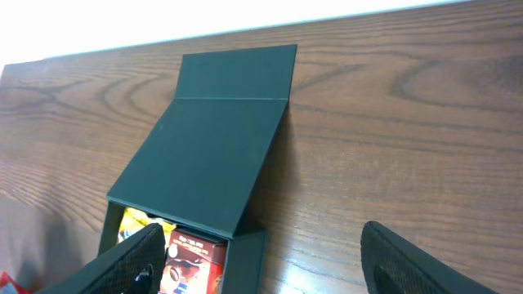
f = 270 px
In image terms, is the red biscuit pack at (193, 270) left of the end effector? (yes/no)
Yes

Would a 18 cm advance of the TCP along its approach vector fall short of the red biscuit pack at (193, 270)? (yes/no)
No

Estimate the vertical offset, in the tool frame, from the end-effector axis to the red biscuit pack at (193, 270). Roughly is fine. Reply in plain English.
In the end effector frame, the vertical misalignment between the approach axis and the red biscuit pack at (193, 270) is 15 cm down.

